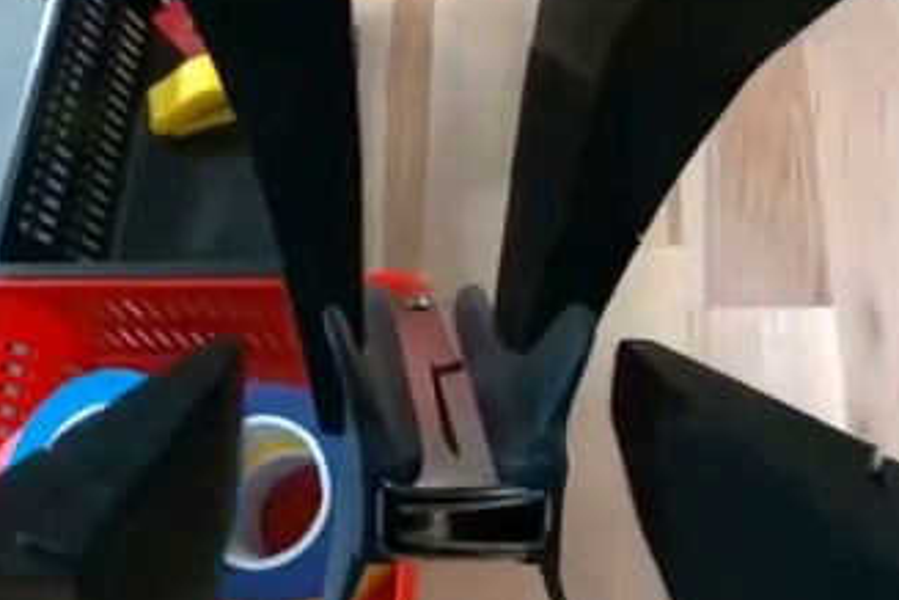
I need the approach-axis distance from the fingertips to the red basket at (x=56, y=328). (Unit: mm) Roughly is fine.
=> 189 mm
By how much, and which way, is the black basket at (x=122, y=205) off to the side of the gripper, in mm? Roughly is fine.
=> Left by 103 mm
Along the approach direction, how far is the black basket at (x=122, y=205) past the fingertips, in mm? Roughly is fine.
=> 243 mm
Should the hand be moved left or right to match up with the red basket at (x=56, y=328)?
=> Left
